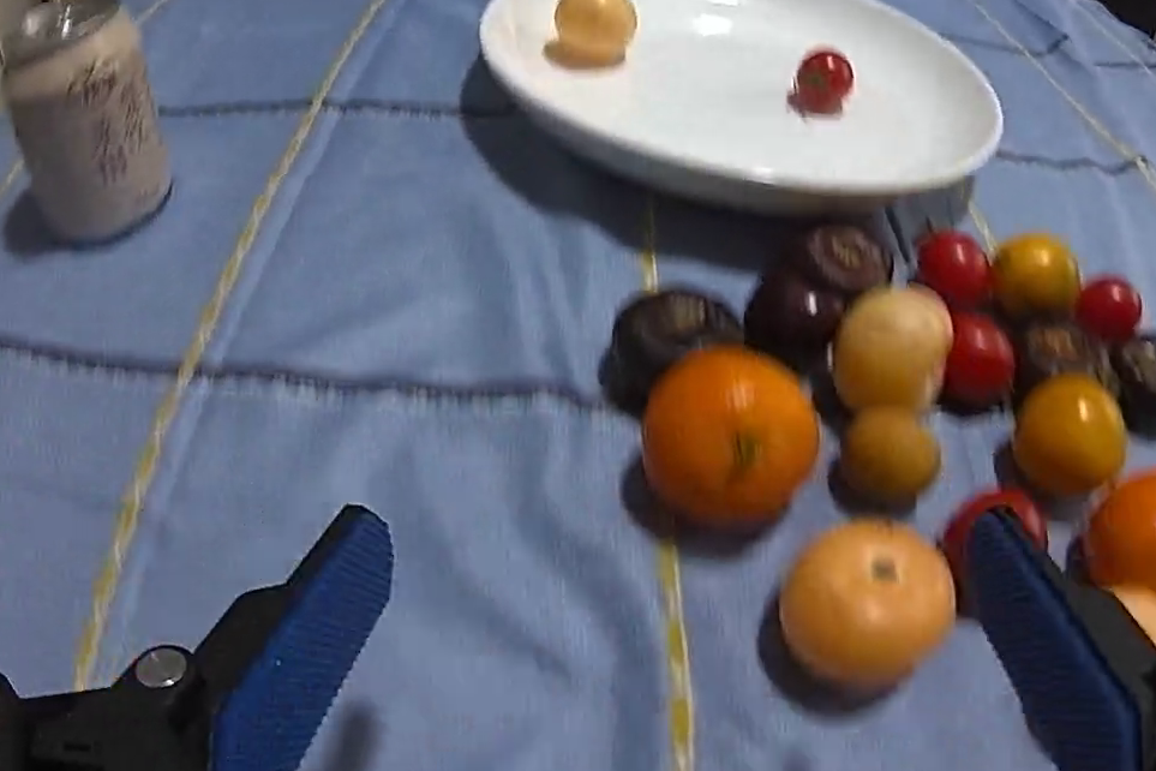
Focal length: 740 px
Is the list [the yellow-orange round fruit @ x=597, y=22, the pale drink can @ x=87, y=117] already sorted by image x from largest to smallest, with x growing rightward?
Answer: yes
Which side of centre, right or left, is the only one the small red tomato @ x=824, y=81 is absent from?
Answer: left
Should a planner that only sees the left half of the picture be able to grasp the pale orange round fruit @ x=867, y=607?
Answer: no
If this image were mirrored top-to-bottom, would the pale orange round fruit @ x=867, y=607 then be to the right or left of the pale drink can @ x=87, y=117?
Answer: right
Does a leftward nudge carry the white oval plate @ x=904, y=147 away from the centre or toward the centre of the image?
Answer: toward the centre
